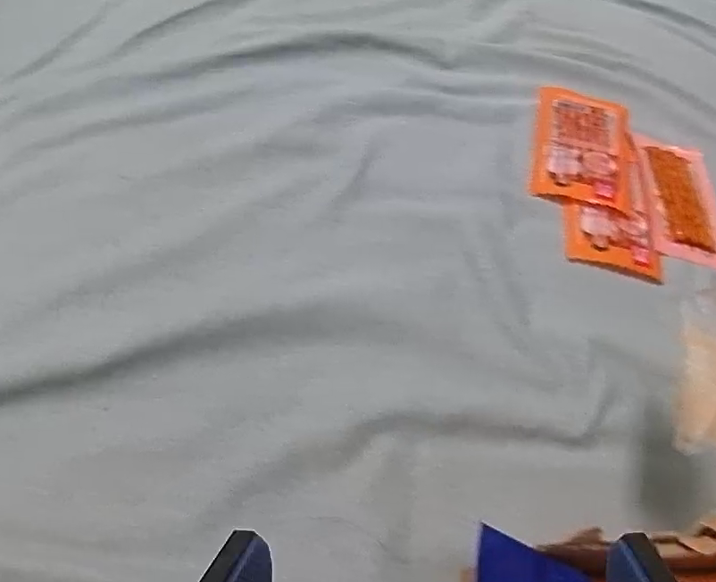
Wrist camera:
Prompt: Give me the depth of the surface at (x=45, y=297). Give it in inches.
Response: It's roughly 10.1 inches from the lens.

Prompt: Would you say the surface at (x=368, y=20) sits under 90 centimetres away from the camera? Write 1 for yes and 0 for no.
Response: 1

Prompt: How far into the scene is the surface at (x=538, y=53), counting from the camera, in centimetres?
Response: Roughly 38.8 centimetres.

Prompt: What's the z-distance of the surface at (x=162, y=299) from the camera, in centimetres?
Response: Roughly 25.9 centimetres.

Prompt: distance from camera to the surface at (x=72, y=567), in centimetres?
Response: It's 19.2 centimetres away.

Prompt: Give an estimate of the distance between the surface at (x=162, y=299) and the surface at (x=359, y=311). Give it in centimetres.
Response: It's about 9.7 centimetres.

